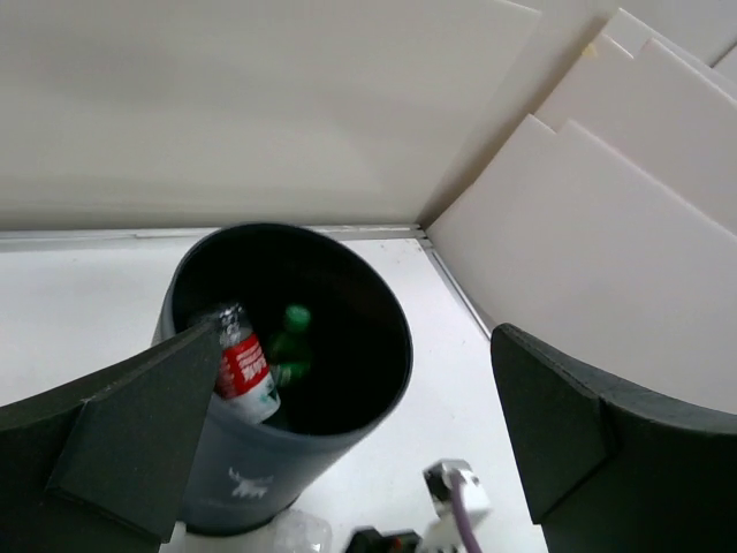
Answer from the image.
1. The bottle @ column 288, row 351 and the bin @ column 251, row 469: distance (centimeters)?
19.1 centimetres
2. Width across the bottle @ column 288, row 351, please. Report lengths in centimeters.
4.8 centimetres
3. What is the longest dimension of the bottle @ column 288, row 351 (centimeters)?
9.6 centimetres
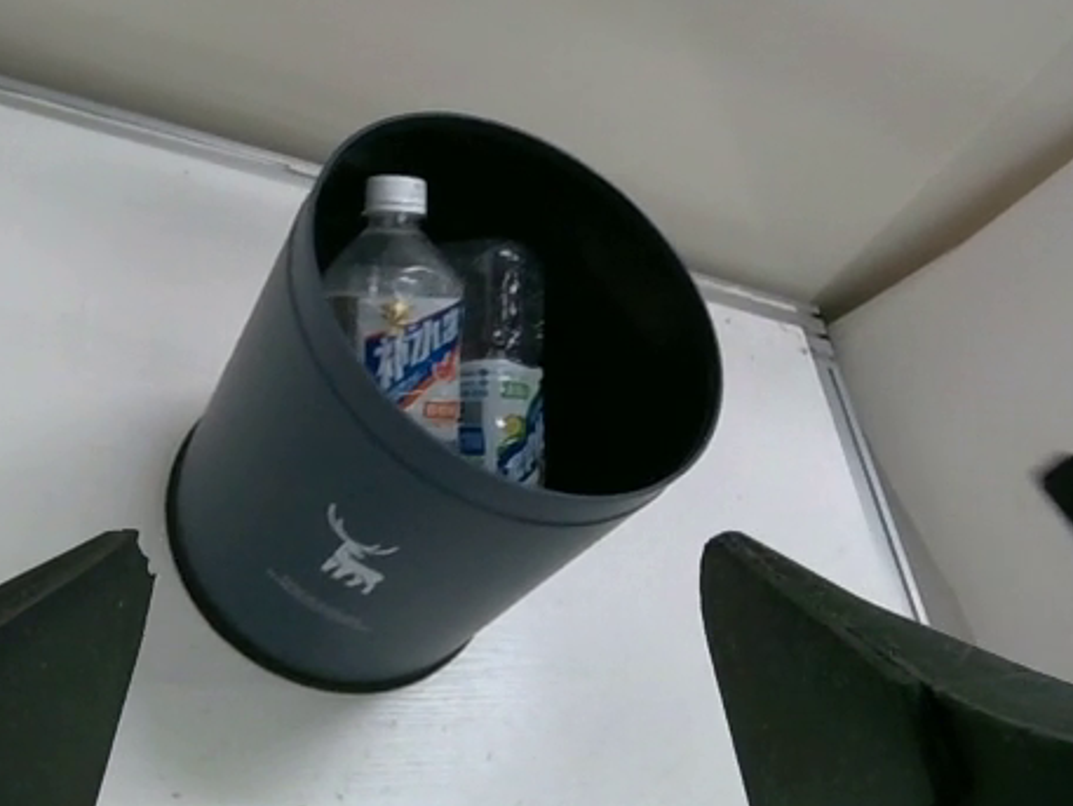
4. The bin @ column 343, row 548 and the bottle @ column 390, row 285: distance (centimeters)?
12.6 centimetres
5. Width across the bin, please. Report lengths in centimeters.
19.6 centimetres
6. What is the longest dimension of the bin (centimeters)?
33.4 centimetres
